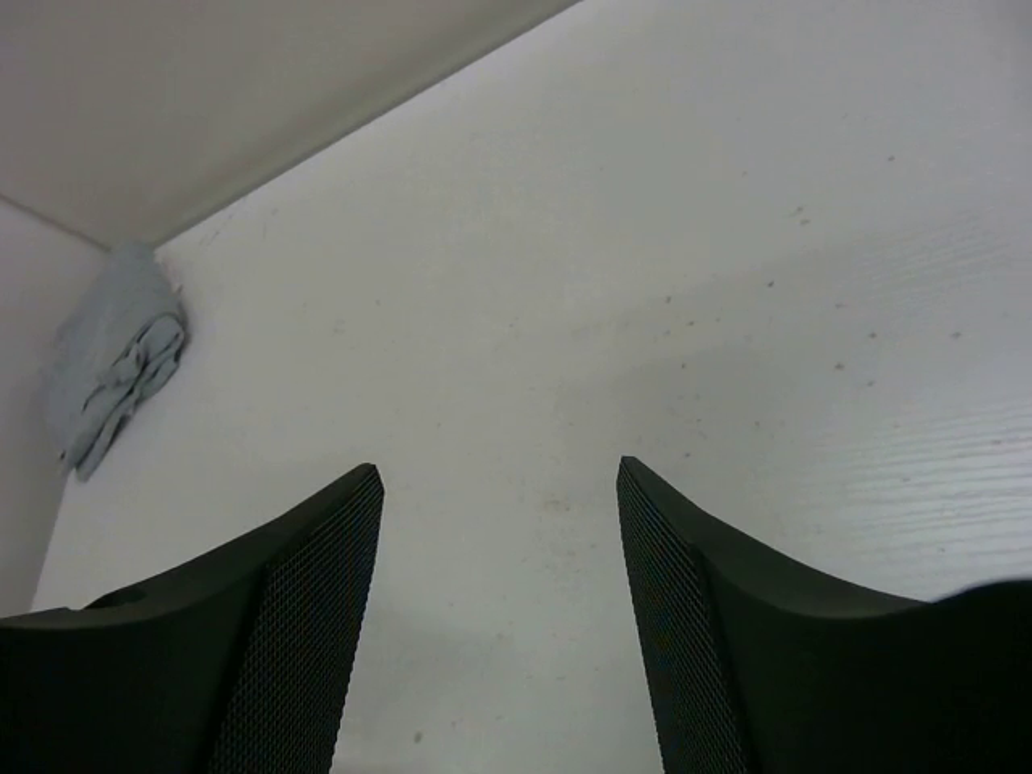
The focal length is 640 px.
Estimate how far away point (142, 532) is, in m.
0.56
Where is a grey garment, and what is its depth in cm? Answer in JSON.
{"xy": [120, 345], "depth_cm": 62.8}
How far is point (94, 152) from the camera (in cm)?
66.9
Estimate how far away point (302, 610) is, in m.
0.10
